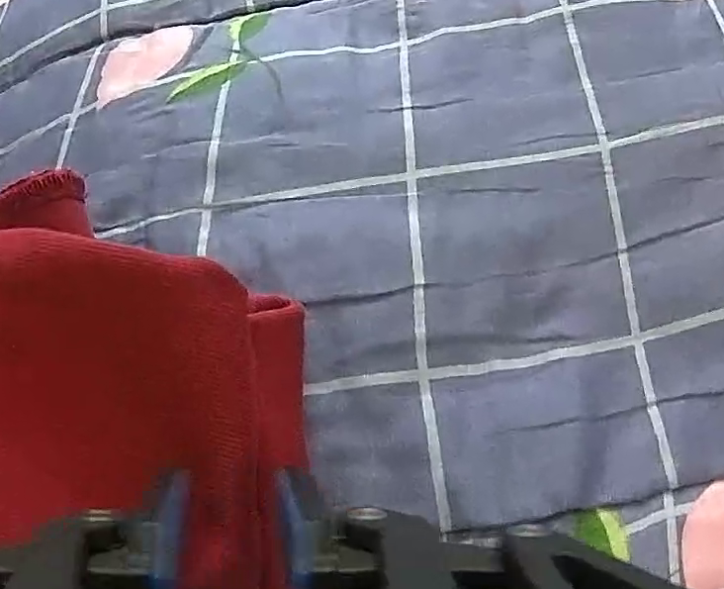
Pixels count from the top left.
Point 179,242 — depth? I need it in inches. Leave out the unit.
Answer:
9.2
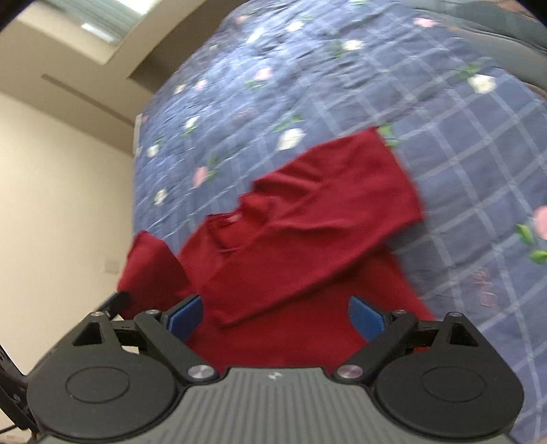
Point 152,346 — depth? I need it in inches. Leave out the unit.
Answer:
2.6
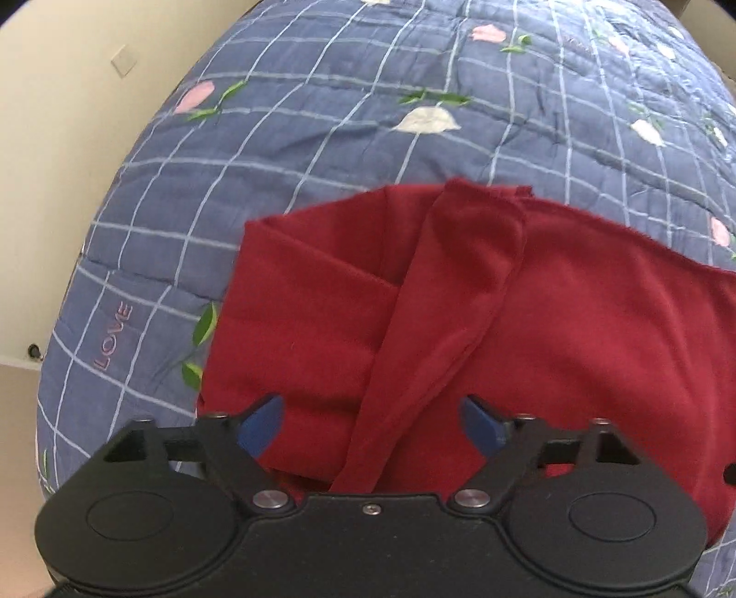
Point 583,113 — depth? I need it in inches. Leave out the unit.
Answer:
10.6
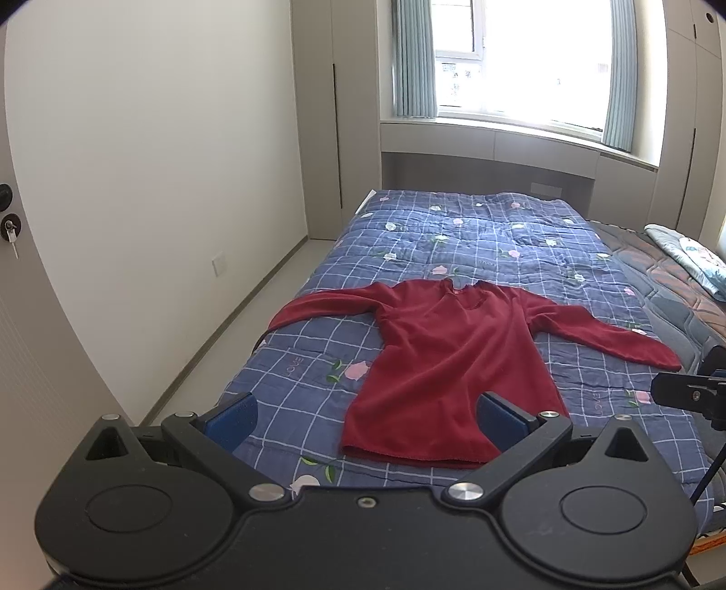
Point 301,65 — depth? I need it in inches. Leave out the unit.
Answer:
66.0
